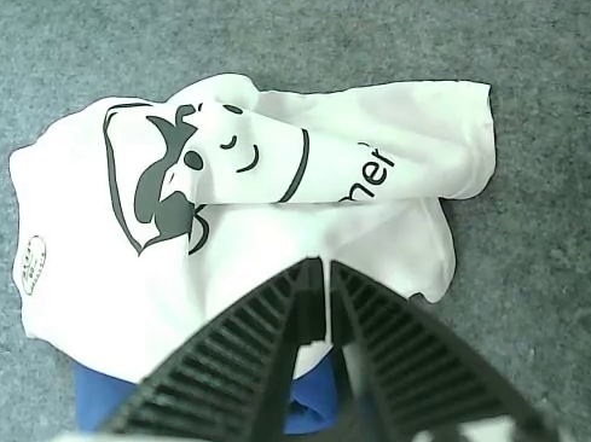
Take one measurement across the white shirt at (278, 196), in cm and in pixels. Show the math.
True span ≈ 26.2 cm
Opposite edges: (20, 292), (492, 117)
Span in the image = √((492 - 20)² + (292 - 117)²) = 503 px
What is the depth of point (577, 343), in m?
0.289
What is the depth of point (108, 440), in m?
0.075
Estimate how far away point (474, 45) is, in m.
0.325
